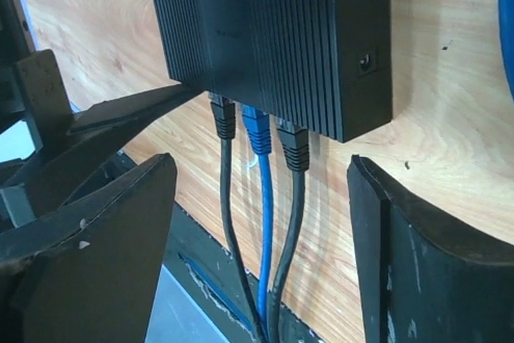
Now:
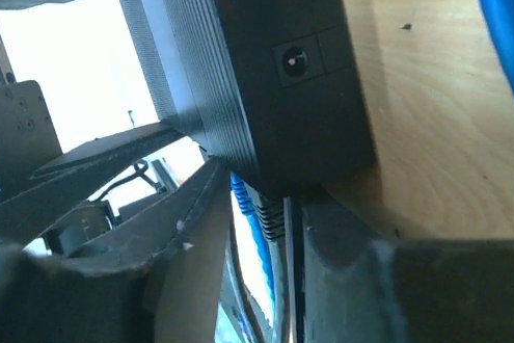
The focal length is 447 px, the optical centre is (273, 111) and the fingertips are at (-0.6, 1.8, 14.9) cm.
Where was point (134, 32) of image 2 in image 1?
[167, 2]
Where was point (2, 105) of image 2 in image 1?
[36, 72]
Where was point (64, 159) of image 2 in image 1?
[90, 119]
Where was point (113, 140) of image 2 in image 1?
[128, 103]
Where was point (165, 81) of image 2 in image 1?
[203, 51]
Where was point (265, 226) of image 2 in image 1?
[295, 162]
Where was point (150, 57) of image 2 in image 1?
[183, 27]
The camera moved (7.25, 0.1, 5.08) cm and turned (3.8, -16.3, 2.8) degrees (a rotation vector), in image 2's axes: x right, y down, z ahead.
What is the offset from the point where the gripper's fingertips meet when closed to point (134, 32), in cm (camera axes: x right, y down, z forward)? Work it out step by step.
In image 1: (167, 2)
Lens distortion: small
Corrected for the turn = (167, 2) rotated by (-3.8, 16.3, -2.8) degrees = (292, 38)
Parallax in x = 292 - 134 = 158 px
Pixels from centre = 292 - 273 = 19 px
Depth = (focal length * move right - pixels from centre * move ahead) / parallax = (447 * 7.25 - 19 * 5.08) / 158 = (3240.75 - 96.52) / 158 = 3144.23 / 158 = 19.9 cm
Right of the camera = (x - centre x) * depth / focal length = (134 - 273) * 19.9 / 447 = -6.2 cm
Down from the camera = (y - centre y) * depth / focal length = (32 - 111) * 19.9 / 447 = -3.5 cm
Offset = (right, down, depth) - fingertips = (-6.2, -3.5, 19.9) - (-0.6, 1.8, 14.9) = (-5.6, -5.3, 5.0) cm
Between the fingers? no
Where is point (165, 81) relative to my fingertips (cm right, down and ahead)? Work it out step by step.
In image 1: (203, 51)
Lens distortion: small
Corrected for the turn = (203, 51) rotated by (-3.8, 16.3, -2.8) degrees = (329, 82)
Parallax in x = 329 - 165 = 164 px
Pixels from centre = 329 - 273 = 56 px
Depth = (focal length * move right - pixels from centre * move ahead) / parallax = (447 * 7.25 - 56 * 5.08) / 164 = (3240.75 - 284.48) / 164 = 2956.27 / 164 = 18.0 cm
Right of the camera = (x - centre x) * depth / focal length = (165 - 273) * 18.0 / 447 = -4.3 cm
Down from the camera = (y - centre y) * depth / focal length = (81 - 111) * 18.0 / 447 = -1.2 cm
Offset = (right, down, depth) - fingertips = (-4.3, -1.2, 18.0) - (-0.6, 1.8, 14.9) = (-3.7, -3.0, 3.1) cm
Between the fingers? no
